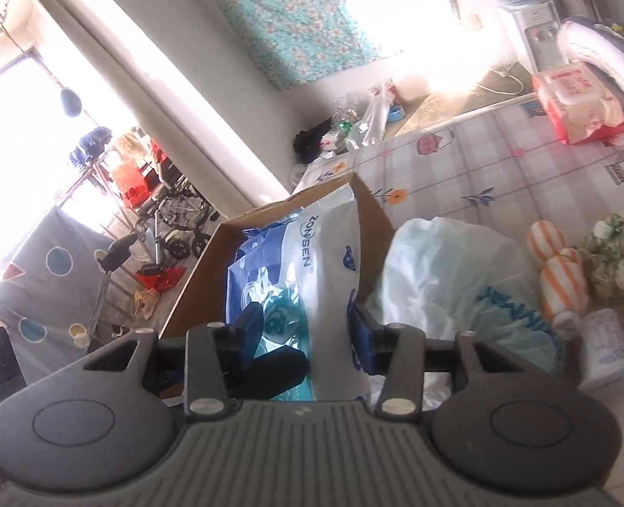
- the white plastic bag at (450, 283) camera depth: 23.3 centimeters
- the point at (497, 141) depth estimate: 43.9 centimeters
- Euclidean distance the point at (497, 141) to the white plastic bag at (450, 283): 34.4 centimeters
